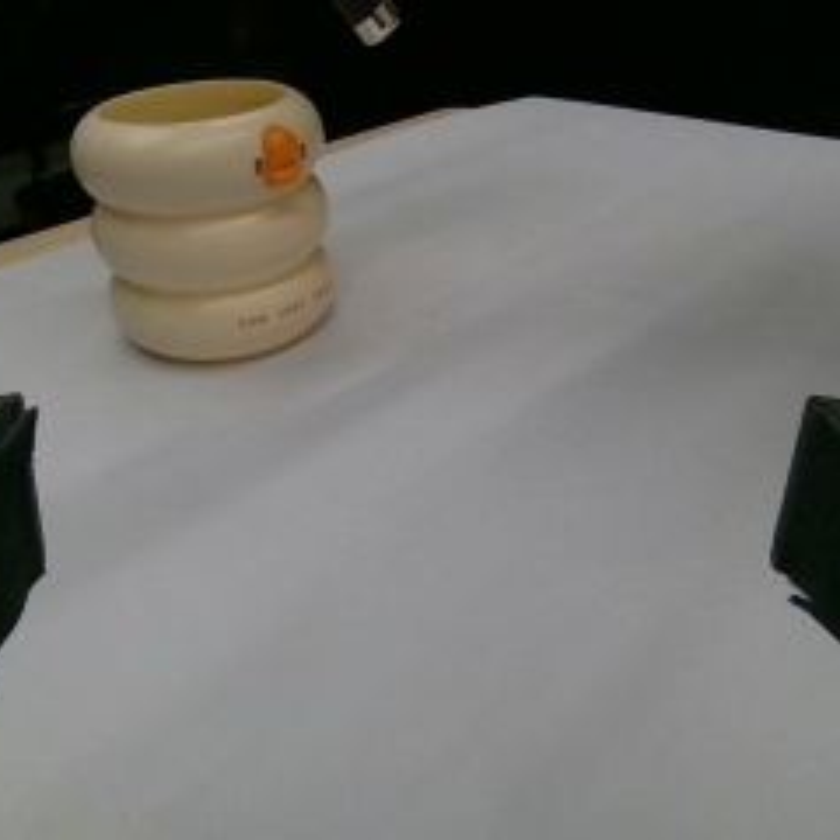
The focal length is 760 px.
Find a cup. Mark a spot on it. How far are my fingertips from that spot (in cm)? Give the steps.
Where the fingertips would meet: pixel (421, 433), depth ≈ 11.2 cm
Cup: pixel (197, 152), depth ≈ 27.7 cm
Ahead = object depth − fingertip depth = 27.7 − 11.2 = 16.5 cm
Right of the fingertips ≈ -6.7 cm
Down from the fingertips ≈ -10.0 cm
Straight-line distance = √(ahead² + right² + down²) = √(16.5² + (-6.7)² + (-10.0)²) = 20.4 cm
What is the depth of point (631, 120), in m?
0.621
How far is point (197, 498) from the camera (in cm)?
25.8
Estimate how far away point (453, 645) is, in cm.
20.3
